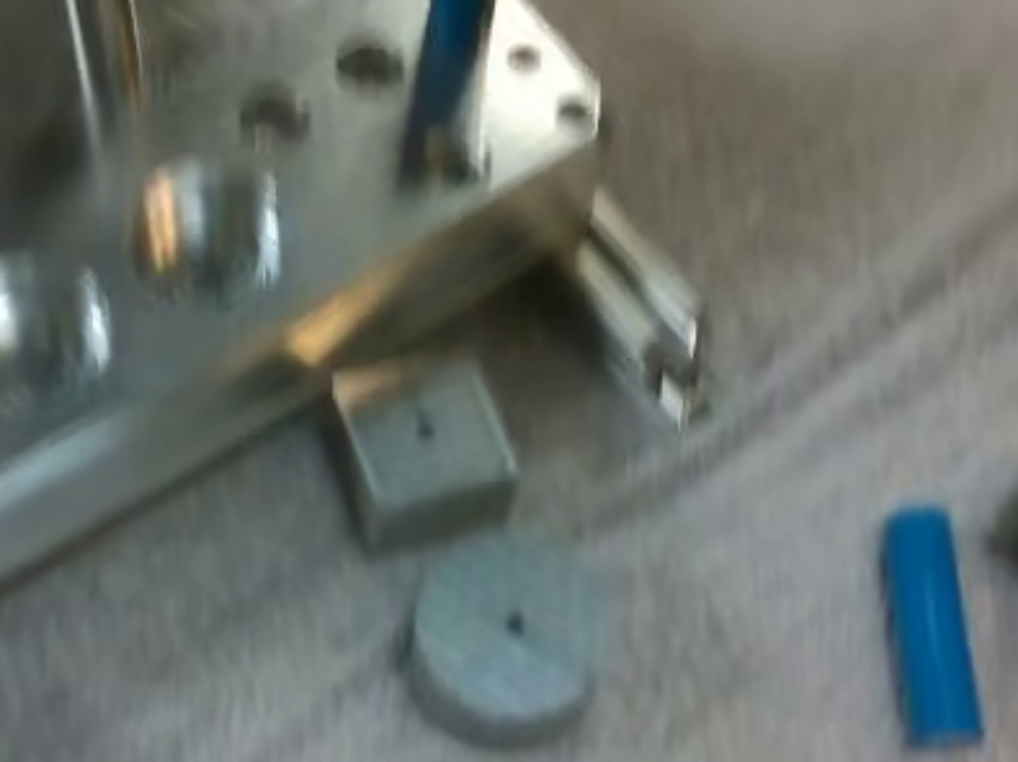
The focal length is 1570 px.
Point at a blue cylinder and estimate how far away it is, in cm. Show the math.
Position in the image: (921, 567)
Edges: (909, 507), (946, 744)
Apparent size = sqrt((946 - 909)^2 + (744 - 507)^2) = 240 px
Actual size: about 6.7 cm
Depth = focal length * actual size / apparent size = 1570 * 6.7 / 240 = 43.8 cm
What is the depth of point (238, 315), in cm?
38.3
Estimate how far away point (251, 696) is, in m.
0.403
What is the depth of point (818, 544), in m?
0.440
